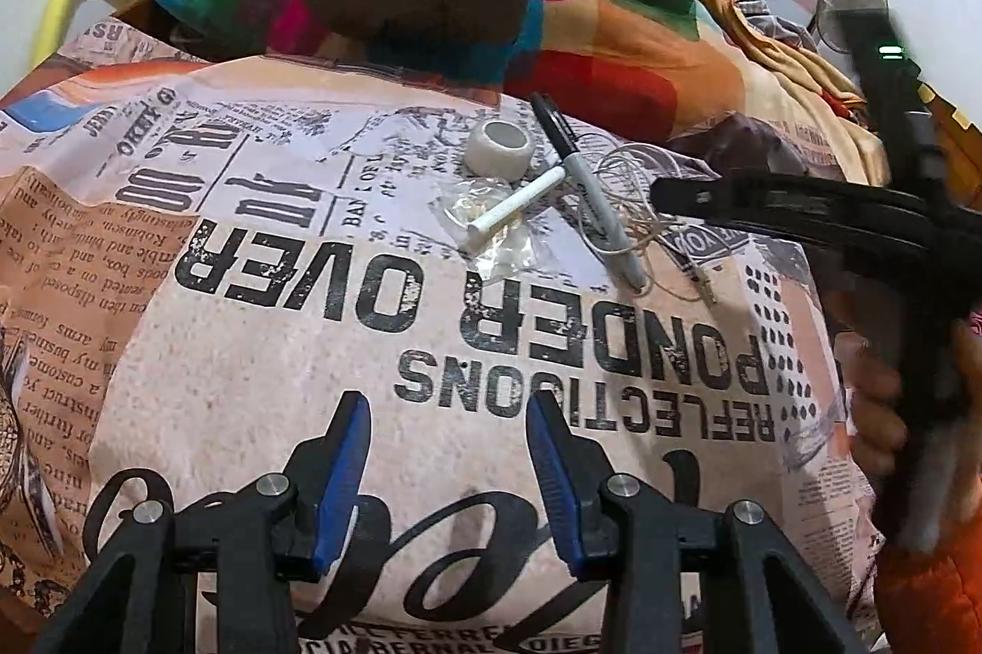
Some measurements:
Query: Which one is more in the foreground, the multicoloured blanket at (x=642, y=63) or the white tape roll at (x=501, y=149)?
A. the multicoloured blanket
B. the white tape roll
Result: B
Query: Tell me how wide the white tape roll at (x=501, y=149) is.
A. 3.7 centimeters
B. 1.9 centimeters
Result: A
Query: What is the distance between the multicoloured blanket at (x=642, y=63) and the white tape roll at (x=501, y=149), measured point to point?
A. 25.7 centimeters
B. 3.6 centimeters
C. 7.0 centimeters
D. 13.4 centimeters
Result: A
